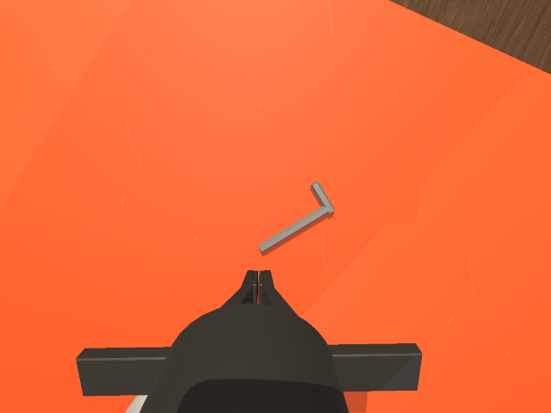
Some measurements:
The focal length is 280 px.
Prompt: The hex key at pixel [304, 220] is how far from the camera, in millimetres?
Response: The camera is 169 mm from the hex key at pixel [304, 220].

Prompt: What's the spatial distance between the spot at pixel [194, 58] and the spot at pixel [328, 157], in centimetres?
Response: Looks like 9 cm.

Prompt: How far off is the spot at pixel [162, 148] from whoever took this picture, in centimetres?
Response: 17 cm or so.

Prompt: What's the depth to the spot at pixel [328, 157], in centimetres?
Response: About 17 cm from the camera.

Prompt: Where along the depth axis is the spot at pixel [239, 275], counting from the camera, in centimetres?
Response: About 18 cm from the camera.

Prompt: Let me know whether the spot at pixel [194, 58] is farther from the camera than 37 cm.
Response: nope

